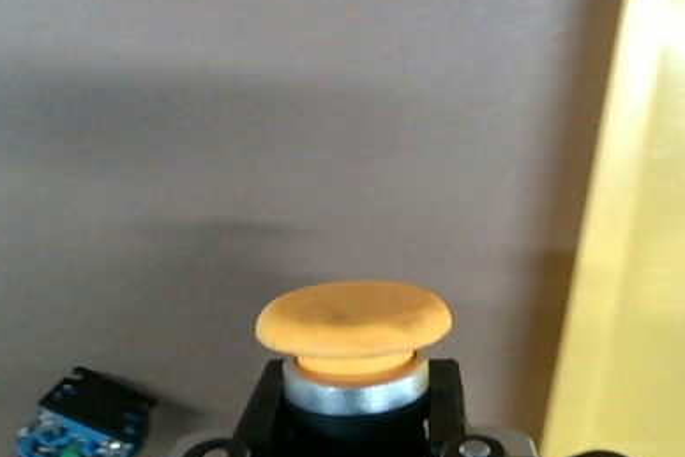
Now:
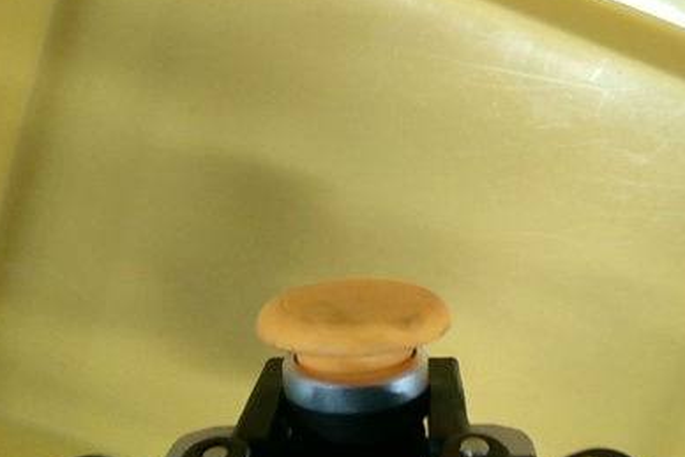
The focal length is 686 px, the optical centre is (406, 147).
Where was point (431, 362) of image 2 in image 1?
on the gripper
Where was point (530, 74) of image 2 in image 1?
out of view
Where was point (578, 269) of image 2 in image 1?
out of view
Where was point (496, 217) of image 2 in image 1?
out of view
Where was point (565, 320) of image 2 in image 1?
out of view
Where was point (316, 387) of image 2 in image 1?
moved
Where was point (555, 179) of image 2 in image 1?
out of view
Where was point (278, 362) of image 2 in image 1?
on the gripper
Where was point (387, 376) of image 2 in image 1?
moved
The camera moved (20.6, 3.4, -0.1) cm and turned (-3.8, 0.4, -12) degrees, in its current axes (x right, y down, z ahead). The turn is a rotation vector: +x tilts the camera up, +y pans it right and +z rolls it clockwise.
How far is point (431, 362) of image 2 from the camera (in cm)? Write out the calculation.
Same point in image 1: it moves with the camera, so can't triangulate
Depth by eye ~ 15.7 cm
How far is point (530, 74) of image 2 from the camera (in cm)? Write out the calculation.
Same point in image 1: out of view, so can't triangulate
Depth by eye ~ 23.5 cm
